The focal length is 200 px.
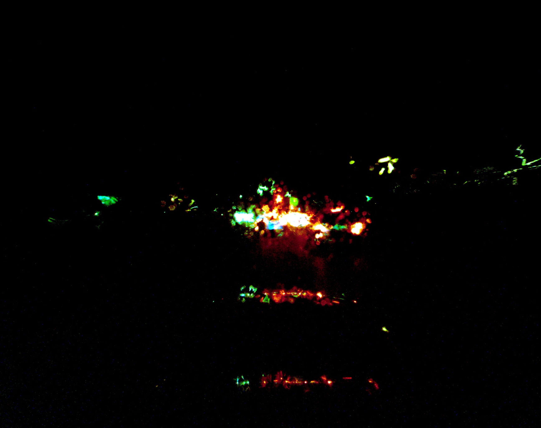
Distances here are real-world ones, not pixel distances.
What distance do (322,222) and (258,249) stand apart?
9.51ft

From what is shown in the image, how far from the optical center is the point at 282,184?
61616 mm

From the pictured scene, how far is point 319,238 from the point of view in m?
8.18

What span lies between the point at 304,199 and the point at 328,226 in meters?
54.0

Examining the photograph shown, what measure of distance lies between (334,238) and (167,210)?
4965 cm

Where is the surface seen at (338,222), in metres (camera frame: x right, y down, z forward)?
(2.59, 0.38, 8.15)

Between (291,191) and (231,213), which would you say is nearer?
(231,213)

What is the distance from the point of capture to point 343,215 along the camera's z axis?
812 centimetres

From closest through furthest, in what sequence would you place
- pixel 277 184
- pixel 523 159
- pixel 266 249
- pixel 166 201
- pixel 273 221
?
pixel 266 249 → pixel 273 221 → pixel 523 159 → pixel 166 201 → pixel 277 184

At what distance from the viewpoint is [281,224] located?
14.5 meters

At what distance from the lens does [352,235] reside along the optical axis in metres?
8.01

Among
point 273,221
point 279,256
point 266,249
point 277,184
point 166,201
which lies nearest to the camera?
point 279,256

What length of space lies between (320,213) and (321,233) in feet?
2.56

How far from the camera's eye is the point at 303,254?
775cm

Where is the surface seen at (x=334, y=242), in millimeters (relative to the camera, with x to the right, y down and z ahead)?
(2415, 1150, 8080)

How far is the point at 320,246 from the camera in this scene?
8.20 meters

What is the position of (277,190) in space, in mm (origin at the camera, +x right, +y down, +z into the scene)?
(996, -6589, 61936)

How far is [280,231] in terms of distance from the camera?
14.5 m

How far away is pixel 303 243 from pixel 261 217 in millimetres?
17794

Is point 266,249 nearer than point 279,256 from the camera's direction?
No

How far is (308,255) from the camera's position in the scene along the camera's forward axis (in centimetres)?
737

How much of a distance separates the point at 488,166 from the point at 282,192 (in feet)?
148

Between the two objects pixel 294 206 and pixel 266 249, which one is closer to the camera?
pixel 266 249
